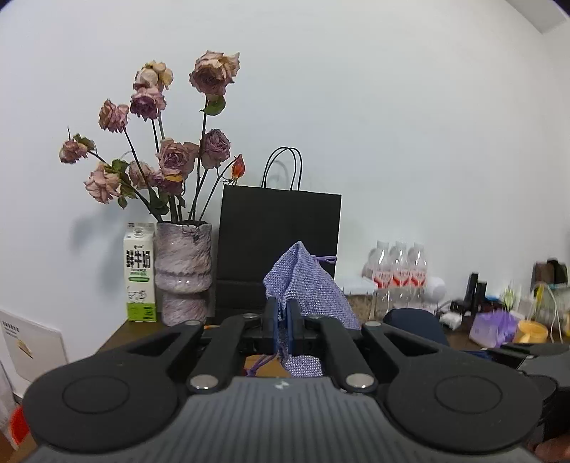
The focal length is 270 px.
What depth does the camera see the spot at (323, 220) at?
~55.9 cm
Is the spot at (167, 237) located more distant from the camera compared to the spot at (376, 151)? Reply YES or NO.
NO
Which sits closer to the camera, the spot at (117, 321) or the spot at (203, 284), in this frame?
The spot at (203, 284)
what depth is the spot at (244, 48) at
~60.4 cm
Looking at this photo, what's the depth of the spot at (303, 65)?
~62.7 cm
